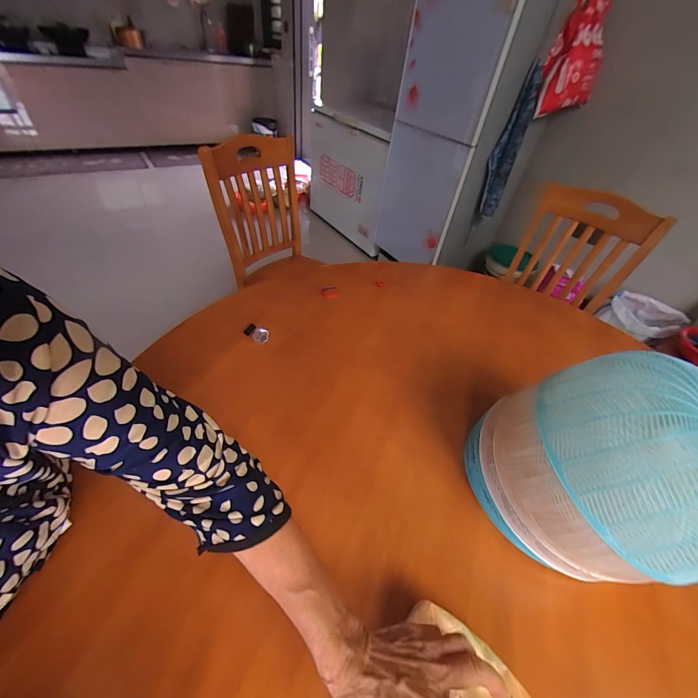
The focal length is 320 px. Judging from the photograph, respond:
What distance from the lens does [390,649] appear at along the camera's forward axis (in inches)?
10.54

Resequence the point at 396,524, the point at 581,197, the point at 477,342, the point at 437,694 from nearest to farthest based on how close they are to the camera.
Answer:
the point at 437,694 < the point at 396,524 < the point at 477,342 < the point at 581,197

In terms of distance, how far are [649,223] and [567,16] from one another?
1042 mm

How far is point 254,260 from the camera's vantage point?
4.476ft

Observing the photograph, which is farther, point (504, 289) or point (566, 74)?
point (566, 74)

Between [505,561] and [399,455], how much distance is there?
19.1 centimetres

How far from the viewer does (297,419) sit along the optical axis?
522 mm

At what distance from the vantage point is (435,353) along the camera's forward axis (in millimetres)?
660

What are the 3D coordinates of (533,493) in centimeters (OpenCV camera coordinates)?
(20.8, 16.2, 35.5)

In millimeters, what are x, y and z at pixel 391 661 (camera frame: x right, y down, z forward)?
(35, 258, 260)

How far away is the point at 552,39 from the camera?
1.367m

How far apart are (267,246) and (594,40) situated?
1.688 metres

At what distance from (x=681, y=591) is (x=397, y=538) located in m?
0.368

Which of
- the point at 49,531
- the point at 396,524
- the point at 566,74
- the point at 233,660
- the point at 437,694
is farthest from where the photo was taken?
the point at 566,74

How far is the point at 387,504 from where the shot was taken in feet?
1.438

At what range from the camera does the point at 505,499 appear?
407 mm

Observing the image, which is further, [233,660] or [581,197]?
[581,197]

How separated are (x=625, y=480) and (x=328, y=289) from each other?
2.120 ft

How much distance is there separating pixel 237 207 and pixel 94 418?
1.197 metres

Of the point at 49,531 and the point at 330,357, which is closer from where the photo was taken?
the point at 49,531

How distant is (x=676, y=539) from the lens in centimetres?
27.4

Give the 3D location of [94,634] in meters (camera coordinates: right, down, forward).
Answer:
(-0.270, 0.303, 0.334)

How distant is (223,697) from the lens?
1.006 ft
